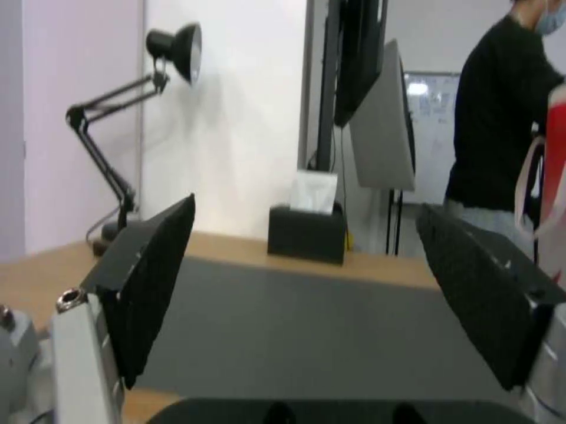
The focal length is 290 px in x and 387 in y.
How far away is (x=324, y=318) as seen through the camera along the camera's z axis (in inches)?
17.53

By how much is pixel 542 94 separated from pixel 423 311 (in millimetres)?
1000

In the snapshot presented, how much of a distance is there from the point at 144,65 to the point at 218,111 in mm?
277

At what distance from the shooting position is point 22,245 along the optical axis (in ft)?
3.179

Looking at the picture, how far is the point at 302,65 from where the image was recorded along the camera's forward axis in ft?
2.919

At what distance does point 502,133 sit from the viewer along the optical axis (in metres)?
1.205

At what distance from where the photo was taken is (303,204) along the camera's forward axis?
0.799 m

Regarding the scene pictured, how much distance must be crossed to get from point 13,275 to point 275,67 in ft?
2.397

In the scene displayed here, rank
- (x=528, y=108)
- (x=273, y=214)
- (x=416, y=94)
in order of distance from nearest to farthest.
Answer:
(x=273, y=214)
(x=528, y=108)
(x=416, y=94)

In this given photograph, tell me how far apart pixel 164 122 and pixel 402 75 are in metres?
1.424

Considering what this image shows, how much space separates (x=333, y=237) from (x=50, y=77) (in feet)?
3.281

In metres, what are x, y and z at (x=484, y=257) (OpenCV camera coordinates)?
(0.064, 0.011, 0.091)

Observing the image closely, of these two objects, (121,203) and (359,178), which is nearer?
(121,203)

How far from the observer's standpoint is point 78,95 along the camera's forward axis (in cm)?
94.2

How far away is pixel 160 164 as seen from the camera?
0.958 m

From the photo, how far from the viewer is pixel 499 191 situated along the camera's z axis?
3.959 feet

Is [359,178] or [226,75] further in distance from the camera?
[359,178]

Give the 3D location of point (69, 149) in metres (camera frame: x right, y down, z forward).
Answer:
(-0.713, -0.156, 0.957)

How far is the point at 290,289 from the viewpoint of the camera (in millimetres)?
542

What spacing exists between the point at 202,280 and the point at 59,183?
2.505 ft

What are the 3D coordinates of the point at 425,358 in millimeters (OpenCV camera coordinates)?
(184, 142, 367)

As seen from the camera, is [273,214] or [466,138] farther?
[466,138]

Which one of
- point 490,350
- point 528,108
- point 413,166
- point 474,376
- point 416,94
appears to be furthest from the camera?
point 416,94
